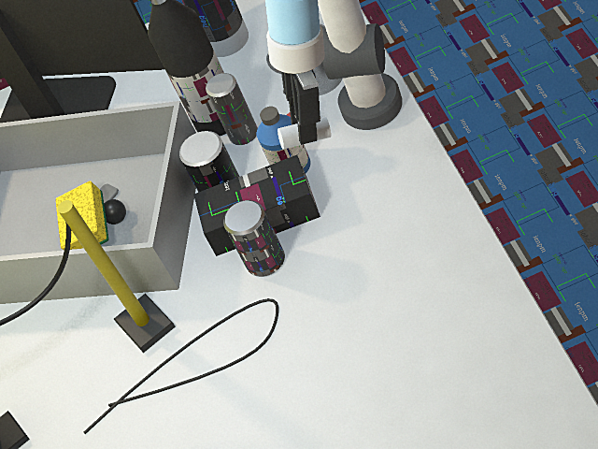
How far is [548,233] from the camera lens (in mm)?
2768

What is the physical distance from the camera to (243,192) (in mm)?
2038

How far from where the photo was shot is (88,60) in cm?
221.2

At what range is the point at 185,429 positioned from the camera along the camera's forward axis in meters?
1.877

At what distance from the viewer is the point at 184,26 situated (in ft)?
6.678

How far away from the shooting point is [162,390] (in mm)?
1926

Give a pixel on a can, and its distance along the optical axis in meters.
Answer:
[206,160], 2.039 meters

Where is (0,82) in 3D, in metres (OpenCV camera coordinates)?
(-0.842, -0.399, 3.571)

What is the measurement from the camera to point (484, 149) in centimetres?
295.6

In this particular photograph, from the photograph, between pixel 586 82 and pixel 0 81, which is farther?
pixel 0 81

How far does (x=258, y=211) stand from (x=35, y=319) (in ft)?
1.444

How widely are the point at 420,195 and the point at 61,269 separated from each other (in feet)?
1.907

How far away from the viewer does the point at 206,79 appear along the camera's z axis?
211.6 cm

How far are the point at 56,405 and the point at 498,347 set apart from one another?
68.8 cm

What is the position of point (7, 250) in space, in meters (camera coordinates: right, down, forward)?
(-0.505, 0.044, 2.189)

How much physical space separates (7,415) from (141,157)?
52.5 cm

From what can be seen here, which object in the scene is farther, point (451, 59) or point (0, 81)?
point (0, 81)

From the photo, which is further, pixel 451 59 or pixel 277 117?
pixel 451 59
